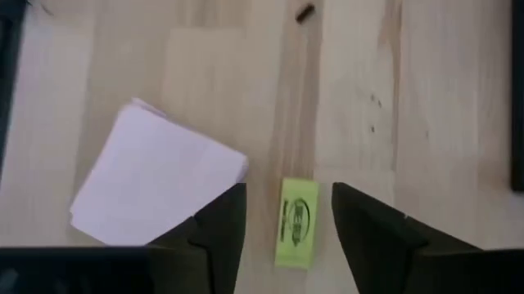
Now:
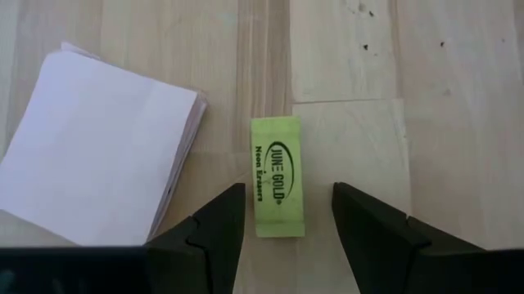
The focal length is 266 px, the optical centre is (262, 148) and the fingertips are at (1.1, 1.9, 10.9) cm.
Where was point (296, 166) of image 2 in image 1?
[312, 219]
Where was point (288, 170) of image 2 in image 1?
[305, 222]
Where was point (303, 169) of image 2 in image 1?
[316, 221]
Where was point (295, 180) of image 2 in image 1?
[309, 230]
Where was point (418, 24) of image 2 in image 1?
[410, 118]
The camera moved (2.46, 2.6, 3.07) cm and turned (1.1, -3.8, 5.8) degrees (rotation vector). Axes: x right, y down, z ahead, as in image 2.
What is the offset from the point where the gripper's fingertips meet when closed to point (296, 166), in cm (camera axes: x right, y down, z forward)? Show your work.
Same point in image 1: (312, 219)
Lens distortion: small
With the camera's turn undone = (312, 219) rotated by (-1.1, 3.8, -5.8) degrees = (338, 219)
Disparity in y = 219 - 166 = 53 px
Pixels from centre = 219 - 148 = 71 px
Depth = (focal length * move down - pixels from centre * move ahead) / disparity = (266 * 2.6 - 71 * 3.07) / 53 = (691.6 - 217.97) / 53 = 473.63 / 53 = 8.9 cm
Right of the camera = (x - centre x) * depth / focal length = (296 - 262) * 8.9 / 266 = 1.1 cm
Down from the camera = (y - centre y) * depth / focal length = (166 - 148) * 8.9 / 266 = 0.6 cm
From the fingertips = (right, down, depth) - fingertips = (1.1, 0.6, 8.9) - (1.1, 1.9, 10.9) = (0.0, -1.3, -2.0) cm
Would the fingertips close on that exact spot? no
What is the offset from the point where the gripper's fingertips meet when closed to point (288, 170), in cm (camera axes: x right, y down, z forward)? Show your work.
Same point in image 1: (305, 222)
Lens distortion: small
With the camera's turn undone = (305, 222) rotated by (-1.1, 3.8, -5.8) degrees = (331, 223)
Disparity in y = 223 - 170 = 53 px
Pixels from centre = 223 - 148 = 75 px
Depth = (focal length * move down - pixels from centre * move ahead) / disparity = (266 * 2.6 - 75 * 3.07) / 53 = (691.6 - 230.25) / 53 = 461.35 / 53 = 8.7 cm
Right of the camera = (x - centre x) * depth / focal length = (288 - 262) * 8.7 / 266 = 0.9 cm
Down from the camera = (y - centre y) * depth / focal length = (170 - 148) * 8.7 / 266 = 0.7 cm
From the fingertips = (right, down, depth) - fingertips = (0.9, 0.7, 8.7) - (1.1, 1.9, 10.9) = (-0.2, -1.2, -2.2) cm
Would the fingertips close on that exact spot? no
